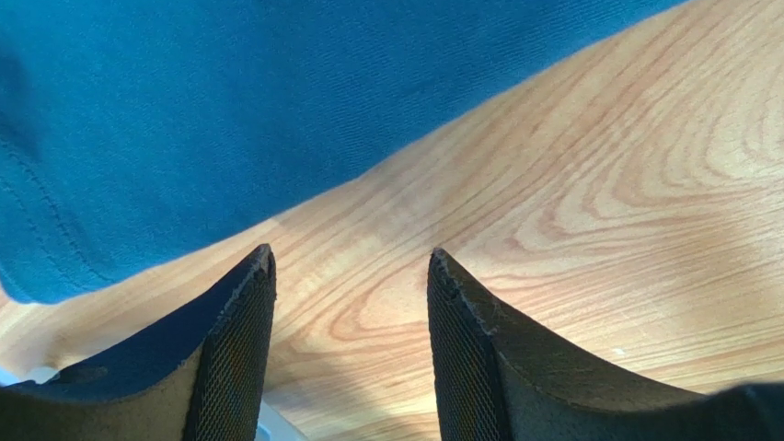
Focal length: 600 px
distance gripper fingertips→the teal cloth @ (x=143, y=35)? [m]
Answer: 0.071
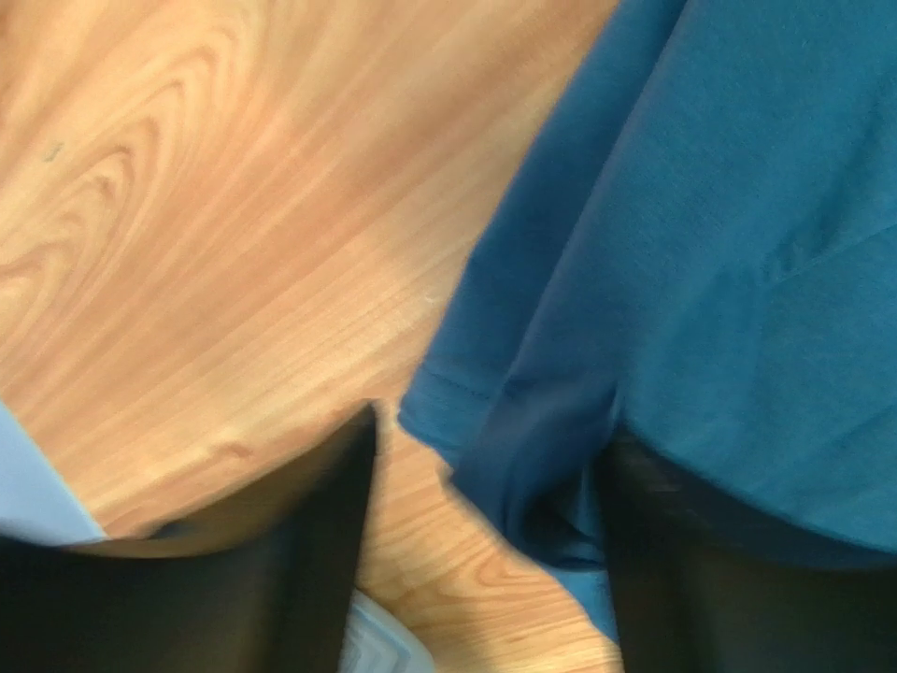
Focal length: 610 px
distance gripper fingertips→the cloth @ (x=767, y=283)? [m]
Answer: 0.086
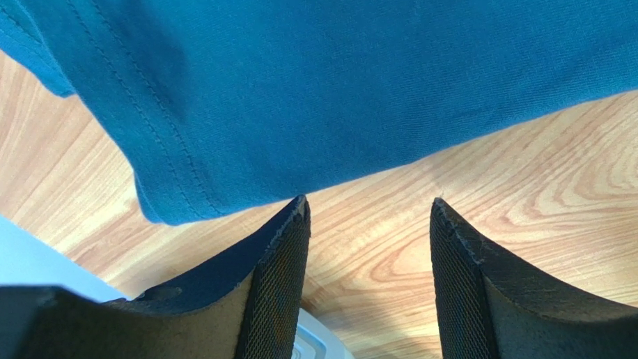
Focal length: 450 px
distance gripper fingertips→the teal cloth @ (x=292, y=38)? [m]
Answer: 0.059
